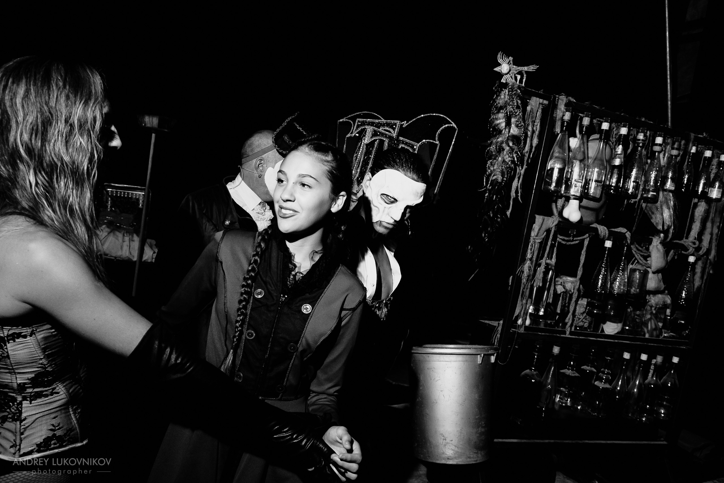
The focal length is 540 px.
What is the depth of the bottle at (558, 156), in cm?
206.0
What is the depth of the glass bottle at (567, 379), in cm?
222.5
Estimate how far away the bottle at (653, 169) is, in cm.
219.4
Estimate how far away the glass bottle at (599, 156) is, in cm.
212.1
